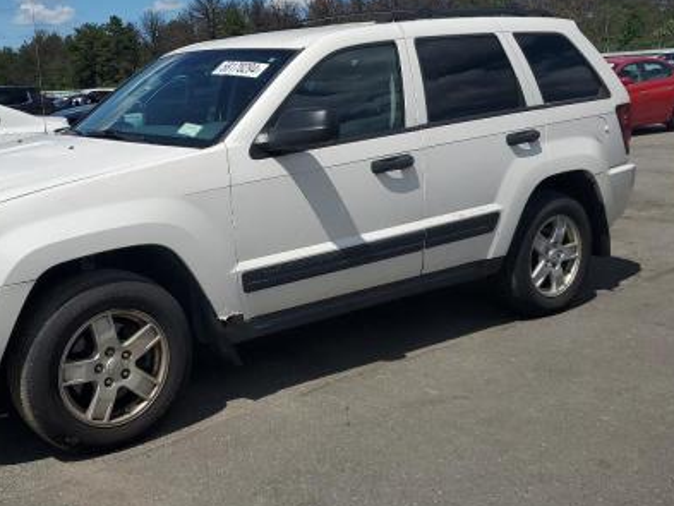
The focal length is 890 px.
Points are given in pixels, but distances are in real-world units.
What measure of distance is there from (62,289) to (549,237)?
128 inches

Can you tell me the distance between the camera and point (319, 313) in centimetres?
453

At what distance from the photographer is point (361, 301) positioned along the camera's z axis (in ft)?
15.5

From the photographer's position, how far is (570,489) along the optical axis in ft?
11.7

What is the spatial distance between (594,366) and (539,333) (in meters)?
0.60

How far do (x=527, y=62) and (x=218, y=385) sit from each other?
8.87 ft

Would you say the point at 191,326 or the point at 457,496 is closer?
the point at 457,496

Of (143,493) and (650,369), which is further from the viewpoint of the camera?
(650,369)

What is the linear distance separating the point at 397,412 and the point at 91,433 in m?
1.45

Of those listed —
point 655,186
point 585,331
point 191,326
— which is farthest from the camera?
point 655,186

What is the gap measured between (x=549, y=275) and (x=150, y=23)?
39.4 metres

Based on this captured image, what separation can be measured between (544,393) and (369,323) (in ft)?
4.74

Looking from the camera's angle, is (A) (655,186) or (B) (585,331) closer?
(B) (585,331)

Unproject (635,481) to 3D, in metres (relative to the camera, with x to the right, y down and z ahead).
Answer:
(1.17, 0.90, 3.63)

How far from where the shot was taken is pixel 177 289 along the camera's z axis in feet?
13.7

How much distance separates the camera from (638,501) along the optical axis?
3467 millimetres

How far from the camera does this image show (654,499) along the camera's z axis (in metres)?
3.48

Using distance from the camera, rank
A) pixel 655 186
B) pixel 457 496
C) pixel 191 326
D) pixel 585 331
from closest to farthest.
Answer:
pixel 457 496 < pixel 191 326 < pixel 585 331 < pixel 655 186

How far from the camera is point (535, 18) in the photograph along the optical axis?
5.71 m

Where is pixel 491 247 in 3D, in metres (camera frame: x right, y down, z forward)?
(0.90, -0.03, 5.32)

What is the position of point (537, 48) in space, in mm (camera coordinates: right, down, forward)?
(1230, -1261, 5621)

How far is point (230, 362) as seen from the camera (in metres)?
4.68

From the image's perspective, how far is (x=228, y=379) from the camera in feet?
15.6
